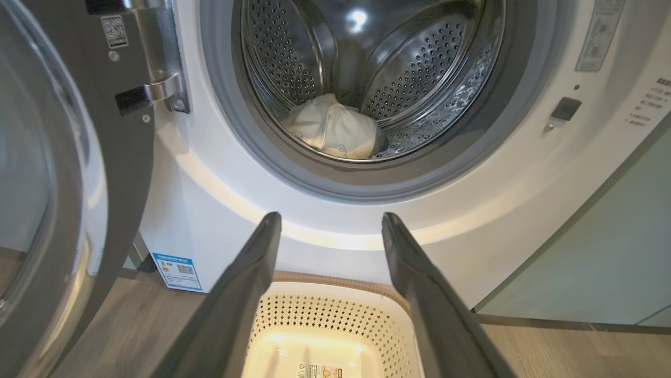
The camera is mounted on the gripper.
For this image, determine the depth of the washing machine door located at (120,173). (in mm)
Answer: I'd estimate 220 mm.
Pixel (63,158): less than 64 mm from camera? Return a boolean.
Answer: false
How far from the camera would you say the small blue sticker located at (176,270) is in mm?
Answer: It's roughly 466 mm from the lens.
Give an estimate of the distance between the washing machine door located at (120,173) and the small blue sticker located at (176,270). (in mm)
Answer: I get 312 mm.
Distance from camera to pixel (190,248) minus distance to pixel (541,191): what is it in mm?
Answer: By about 113 mm.
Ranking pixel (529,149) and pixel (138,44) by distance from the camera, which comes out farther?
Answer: Pixel (529,149) sits farther back.
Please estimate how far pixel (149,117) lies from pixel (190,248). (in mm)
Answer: About 256 mm apart.
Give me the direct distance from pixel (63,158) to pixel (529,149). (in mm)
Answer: The distance is about 412 mm.
